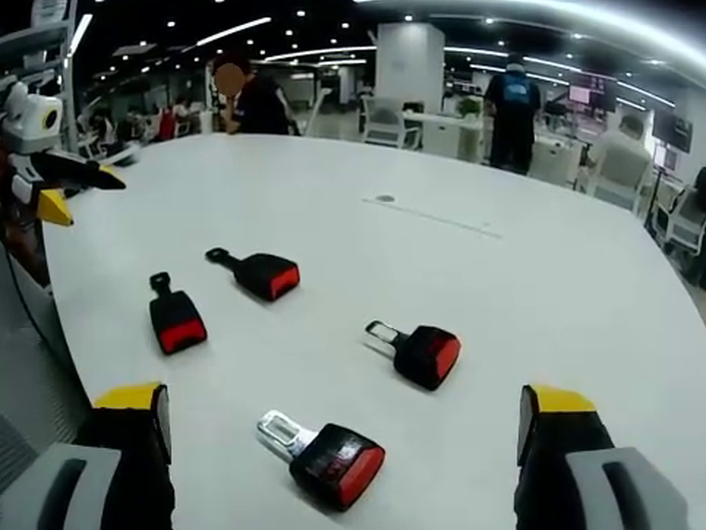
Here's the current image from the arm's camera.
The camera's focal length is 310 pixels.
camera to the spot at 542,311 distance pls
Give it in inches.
13.2 inches.

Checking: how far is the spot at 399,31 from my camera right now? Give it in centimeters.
382.6 centimeters.

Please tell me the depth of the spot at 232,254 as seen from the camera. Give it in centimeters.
43.1 centimeters.

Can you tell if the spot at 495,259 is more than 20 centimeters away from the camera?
Yep.

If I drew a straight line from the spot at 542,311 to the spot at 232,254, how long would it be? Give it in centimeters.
43.4 centimeters.

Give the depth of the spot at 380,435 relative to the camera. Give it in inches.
8.2 inches.

